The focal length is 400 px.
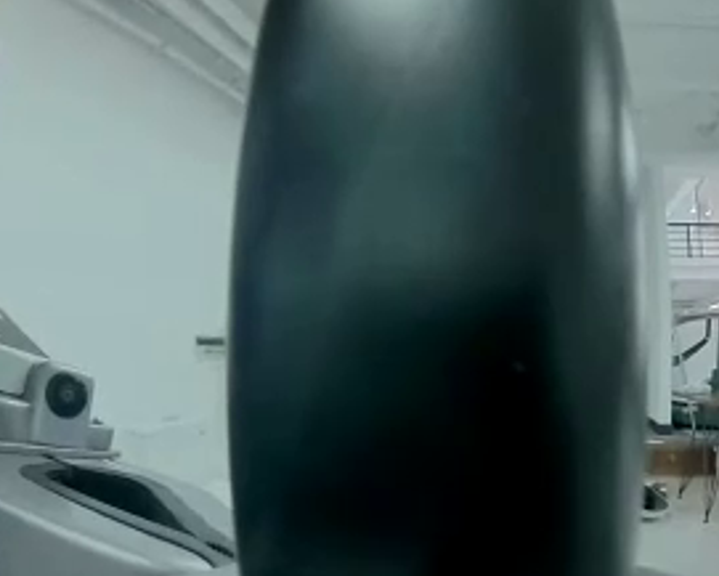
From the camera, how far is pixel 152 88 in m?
1.832

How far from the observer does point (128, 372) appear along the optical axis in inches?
66.41

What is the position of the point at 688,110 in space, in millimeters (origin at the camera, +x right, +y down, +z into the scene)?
(2313, -1428, 2249)

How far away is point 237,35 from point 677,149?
3069 mm

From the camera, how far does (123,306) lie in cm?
170.7

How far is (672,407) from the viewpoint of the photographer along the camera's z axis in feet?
8.072

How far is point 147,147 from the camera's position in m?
1.836

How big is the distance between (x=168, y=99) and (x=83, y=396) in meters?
2.180

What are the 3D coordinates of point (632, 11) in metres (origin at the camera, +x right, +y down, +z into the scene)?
(1.312, -1.513, 1.601)

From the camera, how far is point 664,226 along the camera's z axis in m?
2.695

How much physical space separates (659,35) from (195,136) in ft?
8.406

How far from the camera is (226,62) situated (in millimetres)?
2071

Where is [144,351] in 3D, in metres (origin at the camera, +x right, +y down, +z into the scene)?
(-0.984, 0.263, 1.773)

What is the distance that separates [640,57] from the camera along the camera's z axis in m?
1.893

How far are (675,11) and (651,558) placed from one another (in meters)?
2.737

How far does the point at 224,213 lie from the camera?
89.40 inches

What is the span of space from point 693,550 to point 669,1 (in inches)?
108.02
